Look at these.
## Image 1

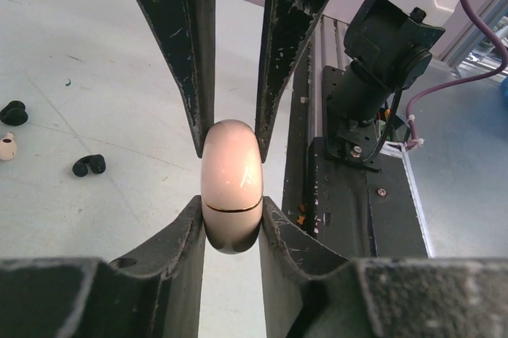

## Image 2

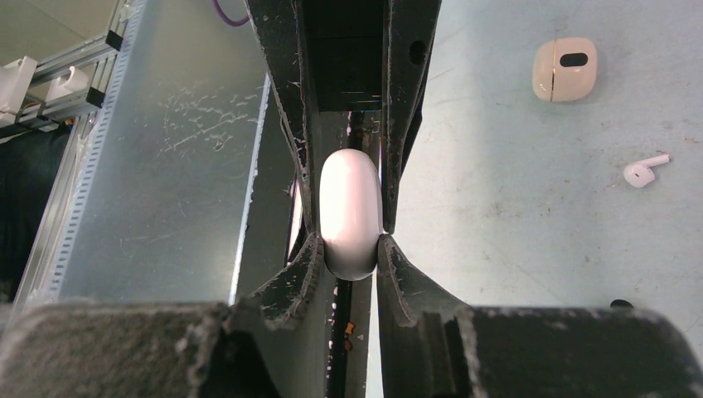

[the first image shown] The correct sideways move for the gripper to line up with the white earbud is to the left.
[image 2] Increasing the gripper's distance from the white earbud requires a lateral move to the left.
